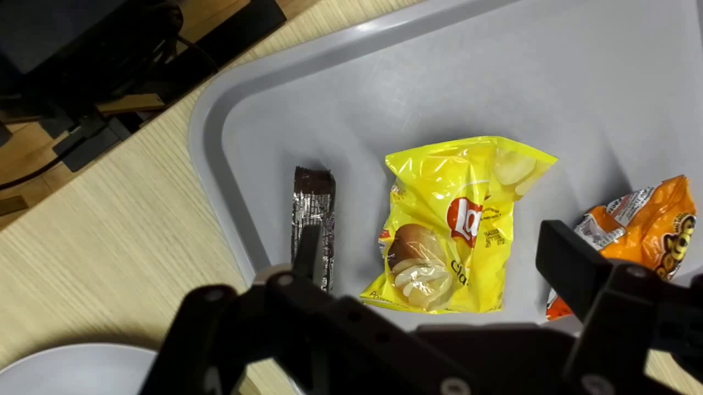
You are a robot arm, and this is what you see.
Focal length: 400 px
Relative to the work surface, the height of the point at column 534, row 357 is 24.2 cm.
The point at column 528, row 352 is 24.0 cm above the work surface.
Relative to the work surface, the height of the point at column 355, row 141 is 0.0 cm.
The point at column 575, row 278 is 19.5 cm above the work surface.
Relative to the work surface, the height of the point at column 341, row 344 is 23.7 cm.
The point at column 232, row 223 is 1.9 cm above the work surface.
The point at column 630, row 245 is 6.3 cm above the work surface.
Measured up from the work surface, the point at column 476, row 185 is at 6.7 cm.
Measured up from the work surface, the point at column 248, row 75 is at 1.6 cm.
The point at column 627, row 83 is 0.0 cm above the work surface.
